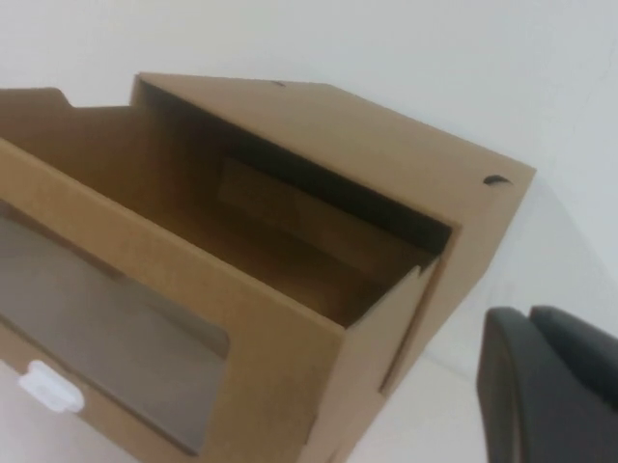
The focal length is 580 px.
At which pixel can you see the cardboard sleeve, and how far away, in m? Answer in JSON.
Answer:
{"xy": [367, 126], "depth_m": 0.576}

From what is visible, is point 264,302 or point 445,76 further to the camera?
point 445,76

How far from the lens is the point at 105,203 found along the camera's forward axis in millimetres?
262

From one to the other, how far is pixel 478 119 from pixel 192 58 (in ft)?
1.306

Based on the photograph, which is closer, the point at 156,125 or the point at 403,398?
the point at 156,125

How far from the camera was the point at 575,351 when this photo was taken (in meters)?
0.090

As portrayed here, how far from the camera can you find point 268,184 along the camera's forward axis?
0.605 metres

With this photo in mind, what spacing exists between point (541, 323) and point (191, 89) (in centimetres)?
43.1

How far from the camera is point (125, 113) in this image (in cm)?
47.1

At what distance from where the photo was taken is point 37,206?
29.1 centimetres

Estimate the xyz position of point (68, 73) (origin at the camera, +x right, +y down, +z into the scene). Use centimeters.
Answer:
(-37.1, -26.2, 93.7)

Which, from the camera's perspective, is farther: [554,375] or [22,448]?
[22,448]

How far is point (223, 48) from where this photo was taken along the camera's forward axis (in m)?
0.790

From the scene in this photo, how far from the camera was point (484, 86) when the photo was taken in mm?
669

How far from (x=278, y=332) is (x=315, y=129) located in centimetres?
29.2

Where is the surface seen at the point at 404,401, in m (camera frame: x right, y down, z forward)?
(0.125, 0.199, 0.711)

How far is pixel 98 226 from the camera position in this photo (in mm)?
265

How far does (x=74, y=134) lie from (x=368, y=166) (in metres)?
0.218
